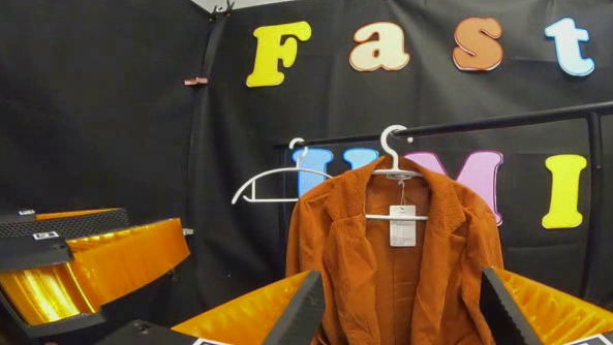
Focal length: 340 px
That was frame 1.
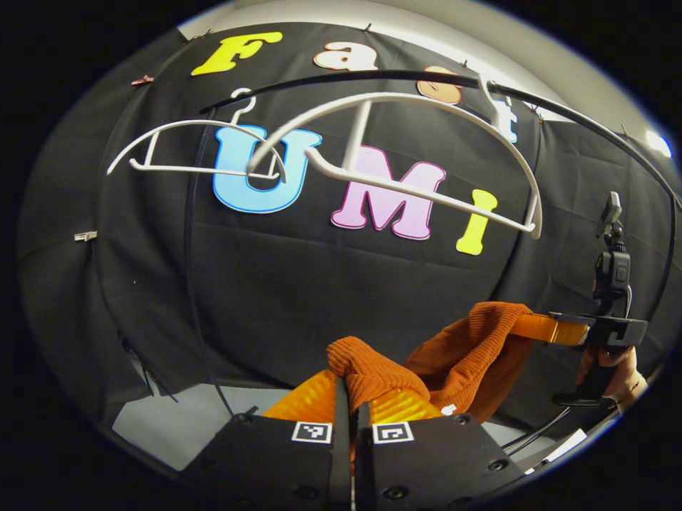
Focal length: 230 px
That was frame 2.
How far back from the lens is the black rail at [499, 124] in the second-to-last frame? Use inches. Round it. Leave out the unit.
16

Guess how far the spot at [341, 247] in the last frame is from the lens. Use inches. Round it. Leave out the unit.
28

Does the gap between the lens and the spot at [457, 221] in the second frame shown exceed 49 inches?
no

